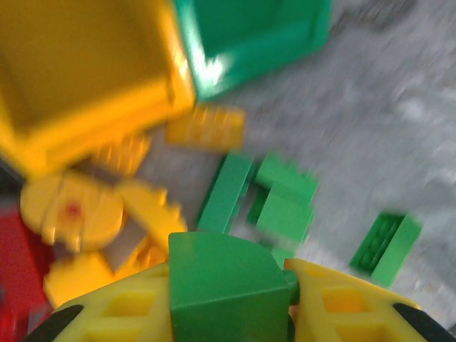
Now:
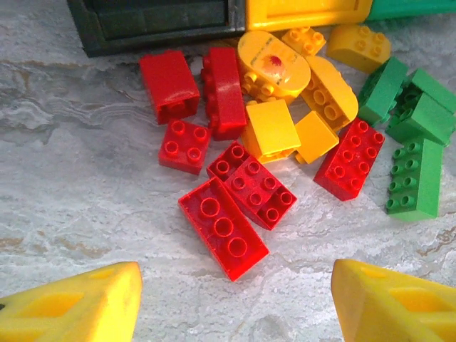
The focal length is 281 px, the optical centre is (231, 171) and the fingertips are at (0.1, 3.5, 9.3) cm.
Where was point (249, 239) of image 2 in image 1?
out of view
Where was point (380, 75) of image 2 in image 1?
[217, 177]
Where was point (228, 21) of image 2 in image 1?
out of view
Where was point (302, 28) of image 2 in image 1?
[110, 142]
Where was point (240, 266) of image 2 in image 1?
out of view
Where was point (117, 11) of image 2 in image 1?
out of view
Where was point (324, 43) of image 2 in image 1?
[147, 148]
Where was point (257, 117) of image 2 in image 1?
[59, 294]
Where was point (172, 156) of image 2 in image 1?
out of view
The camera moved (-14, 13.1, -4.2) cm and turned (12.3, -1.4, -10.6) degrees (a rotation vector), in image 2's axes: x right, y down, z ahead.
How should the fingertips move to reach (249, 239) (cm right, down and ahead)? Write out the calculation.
Match in image 1: out of view, so can't triangulate
Depth by eye ≈ 18.9 cm
Right of the camera = (x − centre x) × depth / focal length = (249 − 231) × 18.9 / 281 = 1.2 cm
Down from the camera = (y − centre y) × depth / focal length = (239 − 171) × 18.9 / 281 = 4.6 cm
From the fingertips = (right, down, depth) − fingertips = (1.2, 4.6, 18.9) − (0.1, 3.5, 9.3) = (1.1, 1.1, 9.6) cm
Between the fingers? no
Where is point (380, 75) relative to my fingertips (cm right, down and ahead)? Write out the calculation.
Match in image 1: (217, 177)
Lens distortion: small
With the camera's turn undone = (217, 177) rotated by (-12.3, 1.4, 10.6) degrees = (217, 236)
Disparity in x = 217 − 380 = -163 px
Pixels from centre = 217 − 231 = -14 px
Depth = (focal length × move right − pixels from centre × move ahead) / disparity = (281 × (-14) − (-14) × (-4.2)) / (-163) = (-3934 − 58.8) / (-163) = -3992.8 / (-163) = 24.5 cm
Right of the camera ≈ 13.2 cm
Down from the camera ≈ -8.5 cm
From the fingertips = (right, down, depth) − fingertips = (13.2, -8.5, 24.5) − (0.1, 3.5, 9.3) = (13.1, -12.0, 15.2) cm
Between the fingers? no
